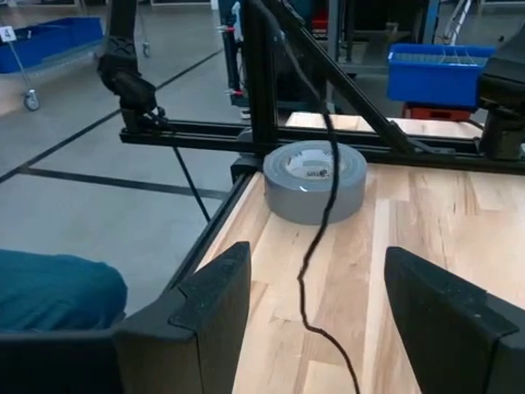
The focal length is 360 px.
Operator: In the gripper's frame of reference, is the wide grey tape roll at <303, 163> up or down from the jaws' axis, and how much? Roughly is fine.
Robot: down 3 inches
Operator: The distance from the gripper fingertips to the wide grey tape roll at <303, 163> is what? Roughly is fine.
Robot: 15 inches
